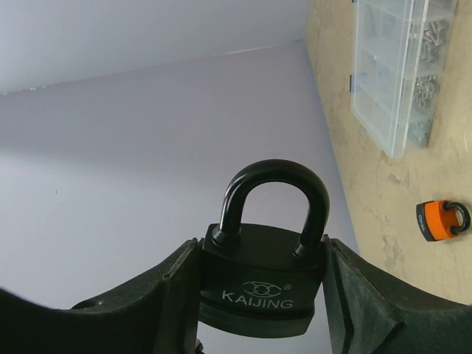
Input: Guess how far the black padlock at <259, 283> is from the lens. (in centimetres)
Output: 12.9
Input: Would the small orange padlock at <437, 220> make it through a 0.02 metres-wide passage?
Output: no
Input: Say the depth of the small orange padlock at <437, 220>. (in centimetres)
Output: 34.5
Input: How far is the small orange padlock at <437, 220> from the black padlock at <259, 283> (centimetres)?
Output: 28.5
